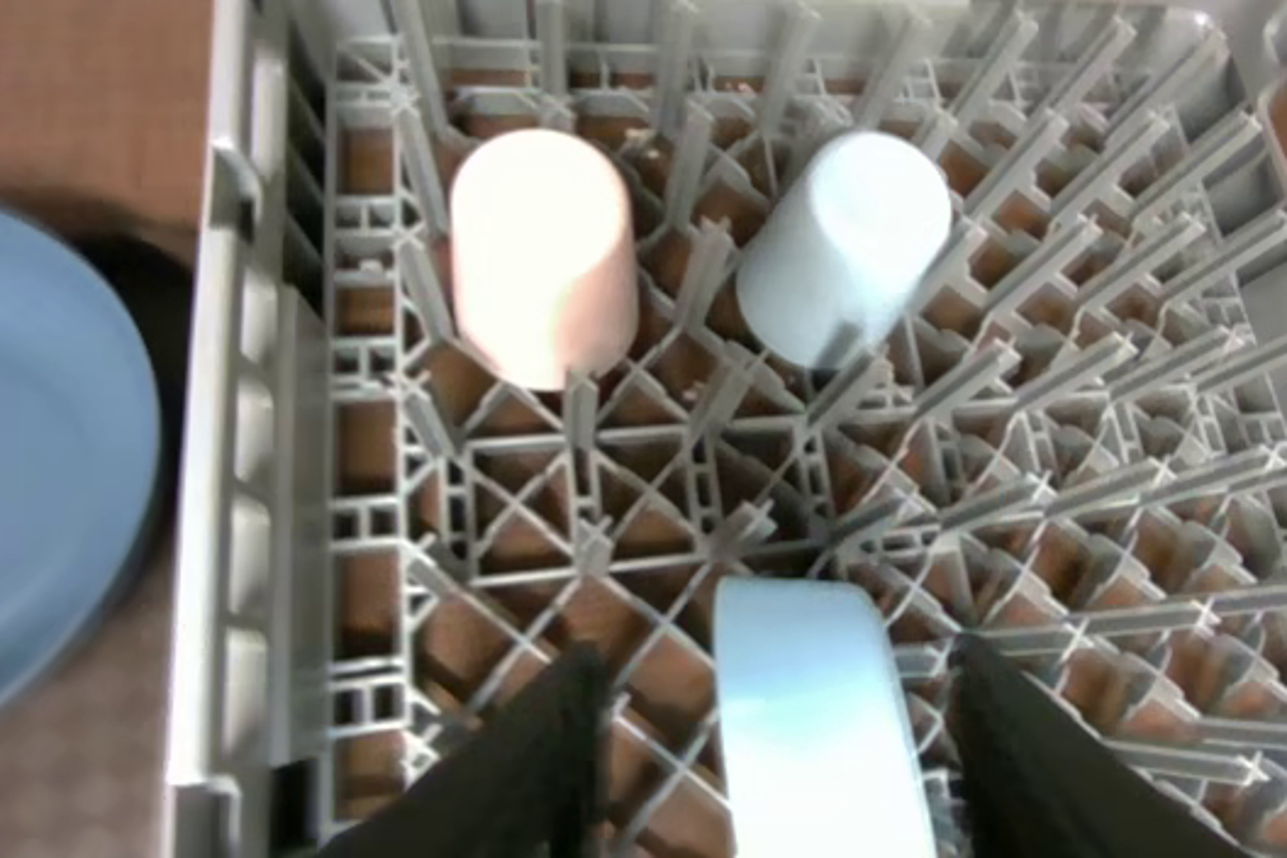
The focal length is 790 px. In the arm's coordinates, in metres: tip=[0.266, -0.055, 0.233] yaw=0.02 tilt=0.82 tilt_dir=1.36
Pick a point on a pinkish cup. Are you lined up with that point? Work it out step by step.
Pinkish cup: at (544, 257)
Spot straight below the gripper: (617, 713)
Gap right in the picture: about -0.039 m
Gap up in the picture: about 0.137 m
Picture right, in the arm's axes = (cos(yaw), sin(yaw)) = (cos(0.02), sin(0.02)) = (1.000, 0.020)
Picture up, in the arm's axes = (-sin(yaw), cos(yaw)) = (-0.020, 1.000)
Move = gap right * picture right + gap up * picture up = -0.039 * (1.000, 0.020) + 0.137 * (-0.020, 1.000) = (-0.042, 0.136) m
Target = tip + move = (0.266, -0.055) + (-0.042, 0.136) = (0.224, 0.081) m
Distance to move = sqrt((-0.042)^2 + 0.136^2) = 0.142 m
Lined up (within 0.02 m)? 0.142 >= 0.02, so no
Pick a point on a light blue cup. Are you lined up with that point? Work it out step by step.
Light blue cup: at (844, 244)
Spot straight below the gripper: (617, 713)
Gap right in the picture: about 0.066 m
Gap up in the picture: about 0.164 m
Picture right, in the arm's axes = (cos(yaw), sin(yaw)) = (cos(0.02), sin(0.02)) = (1.000, 0.020)
Picture up, in the arm's axes = (-sin(yaw), cos(yaw)) = (-0.020, 1.000)
Move = gap right * picture right + gap up * picture up = 0.066 * (1.000, 0.020) + 0.164 * (-0.020, 1.000) = (0.063, 0.165) m
Target = tip + move = (0.266, -0.055) + (0.063, 0.165) = (0.329, 0.110) m
Distance to move = sqrt(0.063^2 + 0.165^2) = 0.177 m
Lined up (within 0.02 m)? 0.177 >= 0.02, so no
